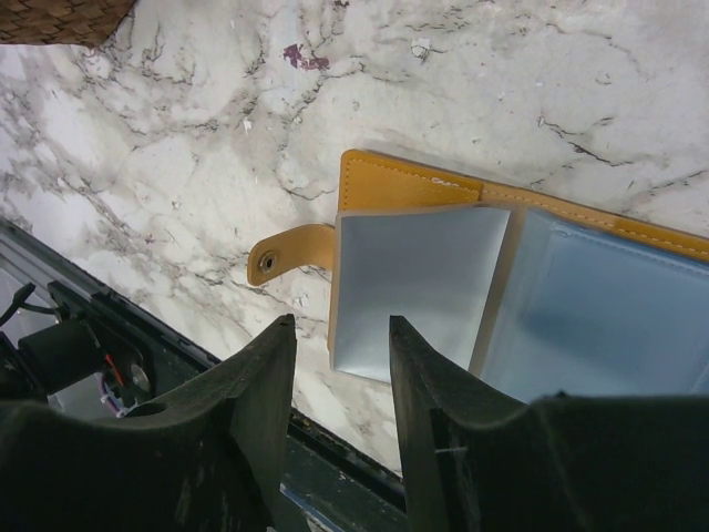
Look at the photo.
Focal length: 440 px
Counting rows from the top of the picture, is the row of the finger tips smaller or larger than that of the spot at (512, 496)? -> The row number is smaller for the finger tips.
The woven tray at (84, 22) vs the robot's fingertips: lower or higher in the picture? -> The woven tray at (84, 22) is higher in the picture.
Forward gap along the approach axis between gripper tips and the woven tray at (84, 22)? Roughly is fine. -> 18 centimeters forward.
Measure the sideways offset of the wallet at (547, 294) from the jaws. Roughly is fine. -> Roughly 7 centimeters right for the wallet at (547, 294).
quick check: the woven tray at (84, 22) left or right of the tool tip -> I'd say left.
